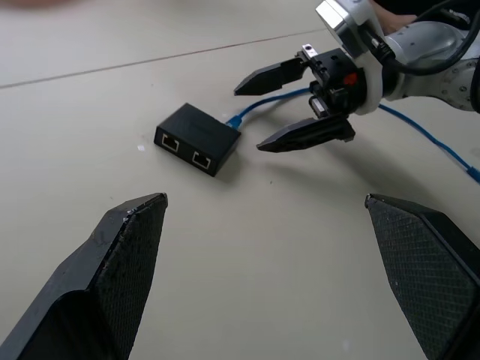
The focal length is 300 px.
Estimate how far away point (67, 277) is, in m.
0.059
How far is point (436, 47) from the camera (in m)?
0.238
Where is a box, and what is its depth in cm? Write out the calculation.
Position in the image: (197, 139)
Endpoints: (165, 119), (228, 155)
Apparent span = sqrt((228 - 165)^2 + (155 - 119)^2) = 73 px
Actual span ≈ 5.5 cm
Depth = focal length * actual span / apparent span = 300 * 5.5 / 73 = 22.6 cm
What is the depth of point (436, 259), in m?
0.067
